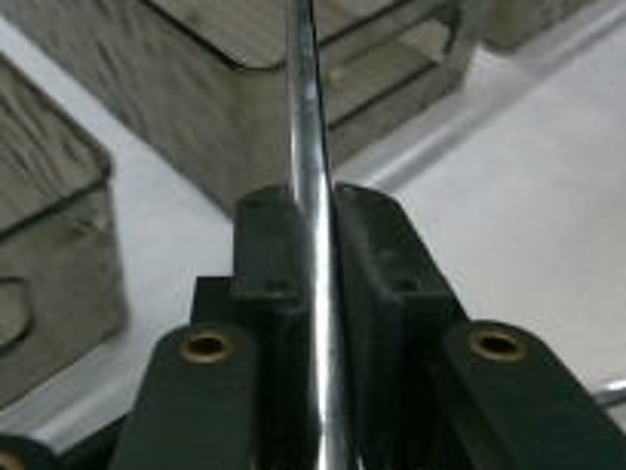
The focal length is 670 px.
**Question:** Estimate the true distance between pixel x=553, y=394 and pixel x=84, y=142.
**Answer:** approximately 151 millimetres

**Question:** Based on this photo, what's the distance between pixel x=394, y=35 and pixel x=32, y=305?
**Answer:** approximately 159 millimetres

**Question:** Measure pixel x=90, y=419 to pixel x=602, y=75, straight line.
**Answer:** approximately 299 millimetres

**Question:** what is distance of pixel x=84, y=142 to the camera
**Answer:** approximately 181 millimetres

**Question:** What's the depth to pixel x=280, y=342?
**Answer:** approximately 78 millimetres

